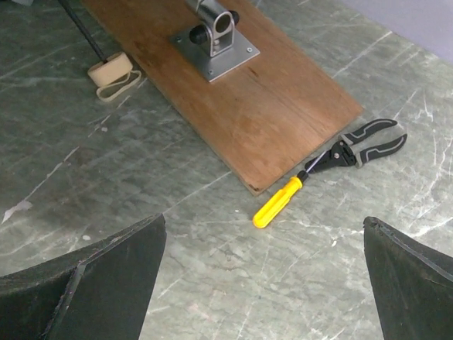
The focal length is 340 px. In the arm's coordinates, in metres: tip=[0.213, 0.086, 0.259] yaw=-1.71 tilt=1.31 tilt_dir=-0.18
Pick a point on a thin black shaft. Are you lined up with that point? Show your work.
Thin black shaft: pixel (85, 32)
Spot straight below the gripper: (232, 291)
Error right in the image: about -0.214 m
Error up in the image: about 0.310 m
Image right, in the arm's axes = (cos(yaw), sin(yaw)) = (cos(-1.71), sin(-1.71)) = (-0.139, -0.990)
Image up, in the arm's axes = (-sin(yaw), cos(yaw)) = (0.990, -0.139)
Move = error right * image right + error up * image up = -0.214 * (-0.139, -0.990) + 0.310 * (0.990, -0.139) = (0.337, 0.169) m
Target = tip + move = (0.213, 0.086) + (0.337, 0.169) = (0.550, 0.255) m
Distance to move = sqrt(0.337^2 + 0.169^2) = 0.377 m
Lined up (within 0.02 m)? 0.377 >= 0.02, so no
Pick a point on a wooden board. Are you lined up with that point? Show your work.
Wooden board: pixel (265, 115)
Spot straight below the gripper: (232, 291)
Error right in the image: about 0.031 m
Error up in the image: about 0.237 m
Image right, in the arm's axes = (cos(yaw), sin(yaw)) = (cos(-1.71), sin(-1.71)) = (-0.139, -0.990)
Image up, in the arm's axes = (-sin(yaw), cos(yaw)) = (0.990, -0.139)
Move = error right * image right + error up * image up = 0.031 * (-0.139, -0.990) + 0.237 * (0.990, -0.139) = (0.230, -0.064) m
Target = tip + move = (0.213, 0.086) + (0.230, -0.064) = (0.443, 0.022) m
Distance to move = sqrt(0.230^2 + (-0.064)^2) = 0.239 m
Lined up (within 0.02 m)? 0.239 >= 0.02, so no
